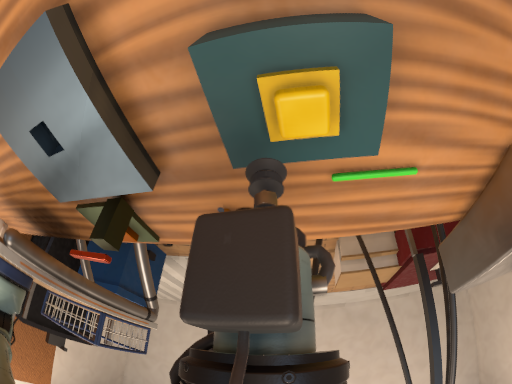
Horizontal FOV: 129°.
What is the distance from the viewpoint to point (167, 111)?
0.753ft

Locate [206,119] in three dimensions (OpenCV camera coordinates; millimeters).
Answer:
(-55, -80, 237)

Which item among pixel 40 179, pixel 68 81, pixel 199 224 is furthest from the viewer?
pixel 40 179

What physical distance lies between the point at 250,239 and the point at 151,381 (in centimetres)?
630.9

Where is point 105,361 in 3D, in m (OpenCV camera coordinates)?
(-3.539, 3.986, 3.430)

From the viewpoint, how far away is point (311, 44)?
4.84 inches

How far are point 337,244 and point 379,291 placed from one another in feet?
3.048

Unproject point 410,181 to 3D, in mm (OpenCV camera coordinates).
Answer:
(233, -16, 288)

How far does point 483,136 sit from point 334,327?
16.245 ft

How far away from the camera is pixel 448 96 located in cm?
17.6

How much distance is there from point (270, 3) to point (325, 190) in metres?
0.249

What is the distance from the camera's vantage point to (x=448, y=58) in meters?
0.144

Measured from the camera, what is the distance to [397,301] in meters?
3.927

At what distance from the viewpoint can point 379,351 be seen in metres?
3.362

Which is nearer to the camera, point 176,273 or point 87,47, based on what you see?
point 87,47

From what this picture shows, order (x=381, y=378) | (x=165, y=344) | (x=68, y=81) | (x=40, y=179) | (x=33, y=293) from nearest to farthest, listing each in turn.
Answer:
(x=68, y=81), (x=40, y=179), (x=33, y=293), (x=381, y=378), (x=165, y=344)

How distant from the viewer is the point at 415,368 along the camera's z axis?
2832 mm

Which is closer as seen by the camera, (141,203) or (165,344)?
(141,203)

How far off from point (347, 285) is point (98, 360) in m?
5.493

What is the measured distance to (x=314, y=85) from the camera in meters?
0.140

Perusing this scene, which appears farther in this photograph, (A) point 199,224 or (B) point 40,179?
(B) point 40,179

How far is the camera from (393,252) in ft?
5.763

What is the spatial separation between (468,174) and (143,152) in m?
0.503
